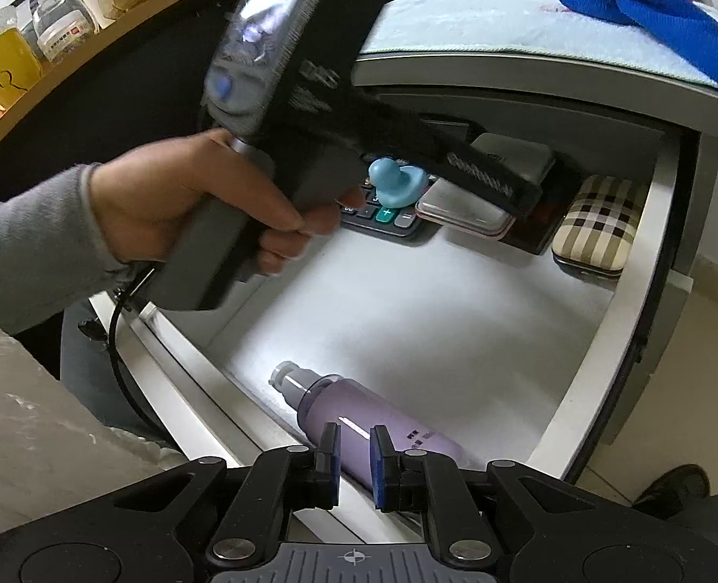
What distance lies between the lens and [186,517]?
0.06m

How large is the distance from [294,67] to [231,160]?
0.05 m

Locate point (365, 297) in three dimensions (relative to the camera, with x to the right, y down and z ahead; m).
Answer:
(0.006, 0.005, 0.337)

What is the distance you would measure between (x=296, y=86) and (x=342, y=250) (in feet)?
0.79

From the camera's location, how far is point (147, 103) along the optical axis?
87.4 centimetres

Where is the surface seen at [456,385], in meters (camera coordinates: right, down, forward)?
(0.065, 0.062, 0.260)

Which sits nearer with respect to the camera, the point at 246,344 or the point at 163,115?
the point at 246,344

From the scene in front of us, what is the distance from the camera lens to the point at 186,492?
0.07m

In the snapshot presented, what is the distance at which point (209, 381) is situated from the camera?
26.6 cm

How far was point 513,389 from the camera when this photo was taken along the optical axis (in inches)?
9.57

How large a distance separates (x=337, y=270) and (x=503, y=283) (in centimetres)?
14.9

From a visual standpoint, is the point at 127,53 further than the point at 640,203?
Yes

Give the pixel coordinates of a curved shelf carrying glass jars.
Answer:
(57,22)

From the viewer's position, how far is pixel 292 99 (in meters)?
0.15

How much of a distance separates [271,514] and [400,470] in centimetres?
4.3

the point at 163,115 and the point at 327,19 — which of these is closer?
the point at 327,19

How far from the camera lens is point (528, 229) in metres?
0.30

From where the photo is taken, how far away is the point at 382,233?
0.38 metres
